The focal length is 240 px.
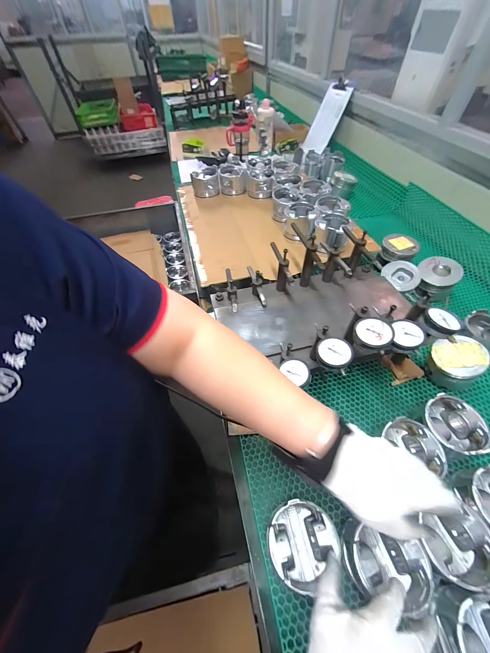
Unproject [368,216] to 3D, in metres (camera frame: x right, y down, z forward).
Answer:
(0.543, -0.484, 1.065)

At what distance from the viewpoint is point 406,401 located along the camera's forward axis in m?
0.552

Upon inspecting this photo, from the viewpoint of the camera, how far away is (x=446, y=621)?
12.75 inches

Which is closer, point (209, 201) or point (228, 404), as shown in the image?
point (228, 404)

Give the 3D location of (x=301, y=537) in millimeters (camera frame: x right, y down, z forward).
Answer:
(91, 338, 387)

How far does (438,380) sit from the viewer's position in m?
0.573

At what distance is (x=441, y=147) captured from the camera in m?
0.852

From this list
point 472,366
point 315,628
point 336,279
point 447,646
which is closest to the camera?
point 315,628

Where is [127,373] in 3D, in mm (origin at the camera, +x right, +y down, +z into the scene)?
(-116, 46, 238)

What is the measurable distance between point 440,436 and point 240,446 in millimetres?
367

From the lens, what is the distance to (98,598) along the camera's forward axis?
0.211 m

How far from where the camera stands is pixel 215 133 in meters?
1.880

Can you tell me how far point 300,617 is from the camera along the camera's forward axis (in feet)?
1.178

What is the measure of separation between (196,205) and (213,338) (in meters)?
0.860

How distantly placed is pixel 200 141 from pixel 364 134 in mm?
903

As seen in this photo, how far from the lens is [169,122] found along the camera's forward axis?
215.0 centimetres

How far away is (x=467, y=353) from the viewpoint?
50.6 cm

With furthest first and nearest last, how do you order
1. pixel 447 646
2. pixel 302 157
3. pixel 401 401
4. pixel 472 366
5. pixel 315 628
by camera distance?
pixel 302 157 → pixel 401 401 → pixel 472 366 → pixel 447 646 → pixel 315 628

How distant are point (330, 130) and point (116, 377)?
181.1cm

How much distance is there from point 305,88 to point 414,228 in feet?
4.961

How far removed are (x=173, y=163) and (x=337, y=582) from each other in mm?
1943

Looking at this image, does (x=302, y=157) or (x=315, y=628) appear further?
(x=302, y=157)

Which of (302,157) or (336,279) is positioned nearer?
(336,279)
